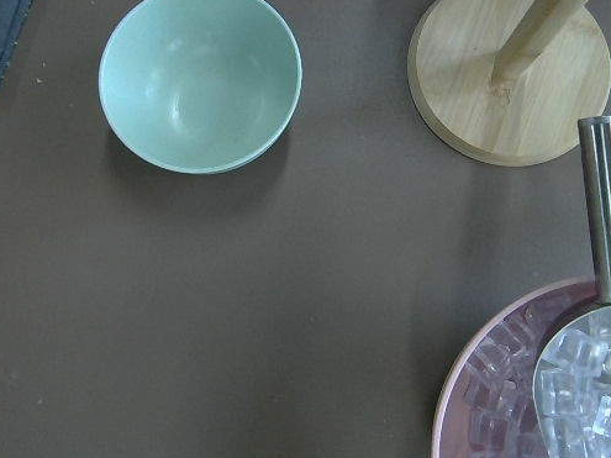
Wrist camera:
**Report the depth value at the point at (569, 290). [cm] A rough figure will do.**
31 cm

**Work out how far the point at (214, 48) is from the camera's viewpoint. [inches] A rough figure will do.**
17 in

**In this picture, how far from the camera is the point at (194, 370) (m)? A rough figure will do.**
0.40 m

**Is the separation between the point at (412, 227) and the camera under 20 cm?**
no

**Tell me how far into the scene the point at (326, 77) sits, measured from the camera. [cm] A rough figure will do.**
43 cm

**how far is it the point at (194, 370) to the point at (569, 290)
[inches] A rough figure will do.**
10 in

